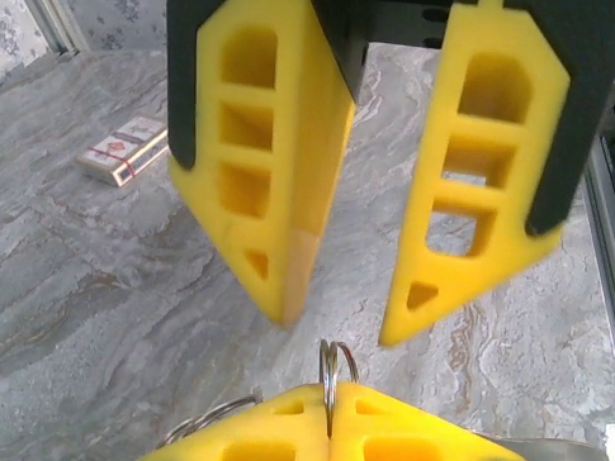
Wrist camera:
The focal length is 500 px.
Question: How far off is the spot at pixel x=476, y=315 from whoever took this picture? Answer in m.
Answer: About 0.307m from the camera.

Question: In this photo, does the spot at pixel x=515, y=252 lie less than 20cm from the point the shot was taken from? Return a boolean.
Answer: true

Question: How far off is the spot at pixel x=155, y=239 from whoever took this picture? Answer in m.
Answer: Somewhere near 0.407m.

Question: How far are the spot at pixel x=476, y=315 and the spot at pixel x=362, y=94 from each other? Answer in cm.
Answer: Just about 28.9cm.

